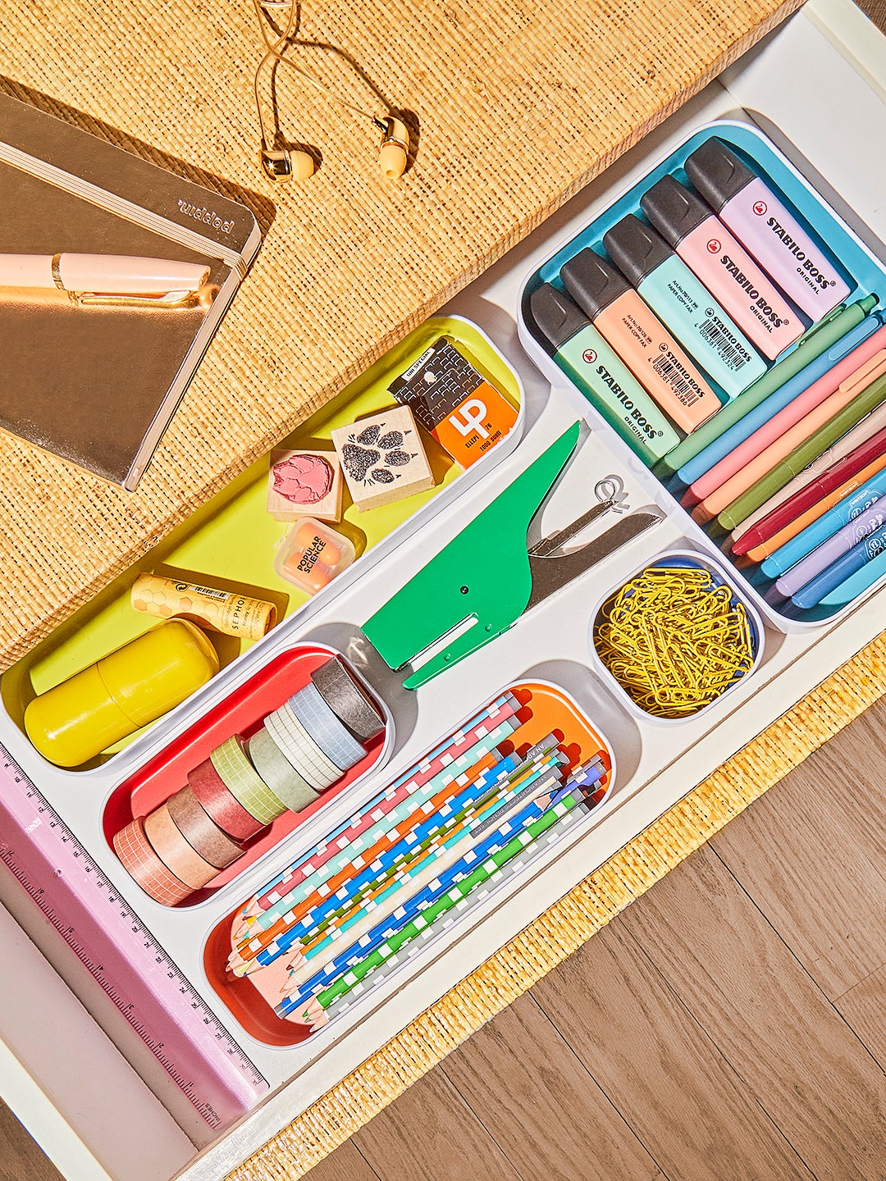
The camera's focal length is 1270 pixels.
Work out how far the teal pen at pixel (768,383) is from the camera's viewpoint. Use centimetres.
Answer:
64
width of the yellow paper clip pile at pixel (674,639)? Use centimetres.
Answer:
8
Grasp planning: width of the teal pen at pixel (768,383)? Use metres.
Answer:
0.01
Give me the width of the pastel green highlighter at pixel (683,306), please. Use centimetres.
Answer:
3
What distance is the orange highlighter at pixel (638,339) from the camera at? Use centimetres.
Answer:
62
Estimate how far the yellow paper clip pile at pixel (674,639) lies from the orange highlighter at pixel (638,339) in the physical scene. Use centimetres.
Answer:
15
